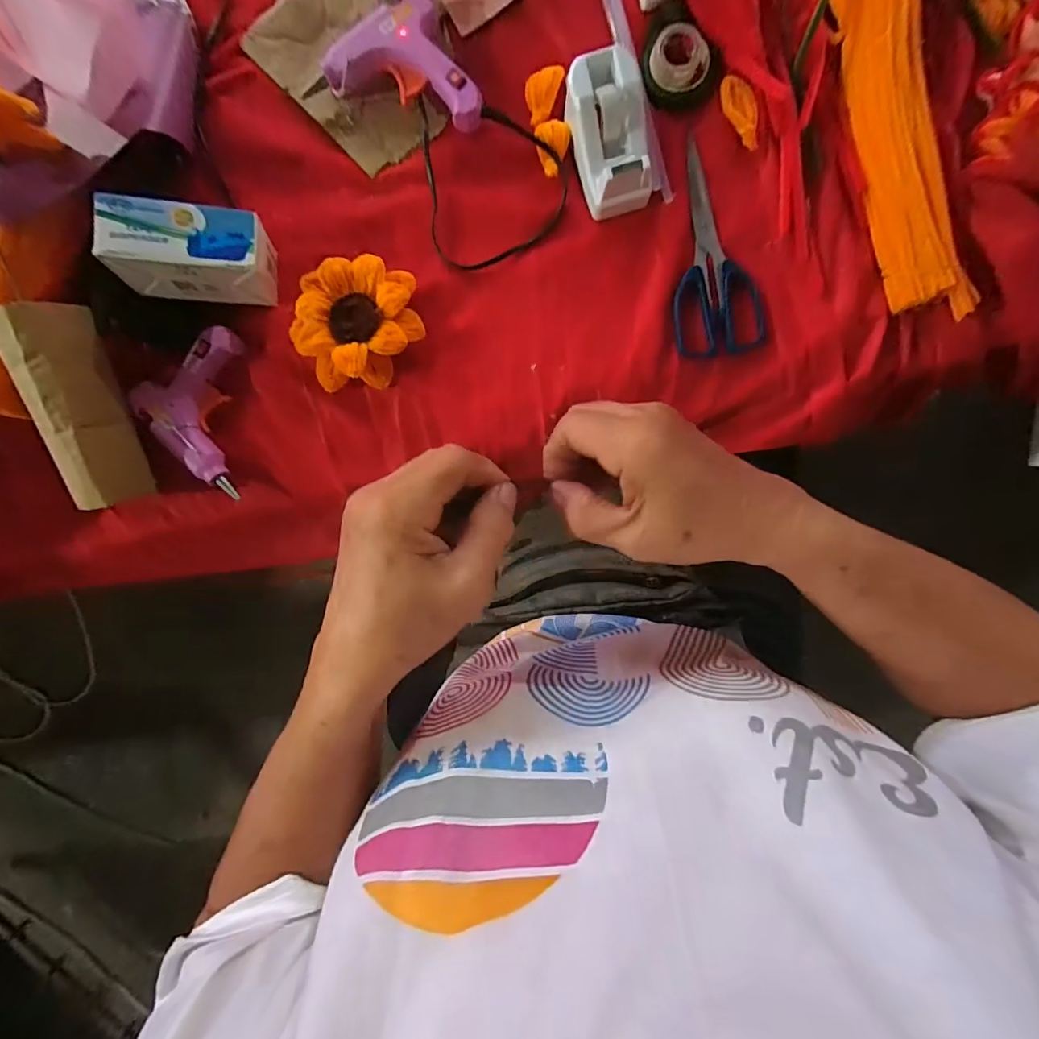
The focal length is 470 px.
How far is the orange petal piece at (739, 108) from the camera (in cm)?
38.2
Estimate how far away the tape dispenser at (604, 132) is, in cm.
37.1
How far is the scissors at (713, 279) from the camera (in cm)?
39.5
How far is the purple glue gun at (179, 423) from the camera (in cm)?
40.2
